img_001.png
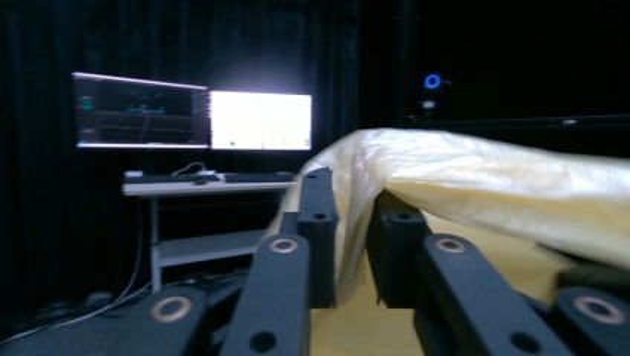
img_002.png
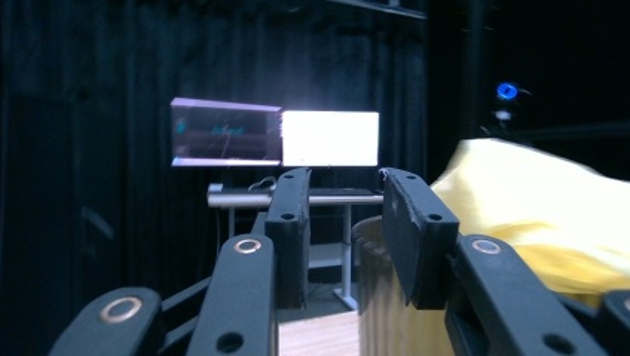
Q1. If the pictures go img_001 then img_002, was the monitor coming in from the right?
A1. no

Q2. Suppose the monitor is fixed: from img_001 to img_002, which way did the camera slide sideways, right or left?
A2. left

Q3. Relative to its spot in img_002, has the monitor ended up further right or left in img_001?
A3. left

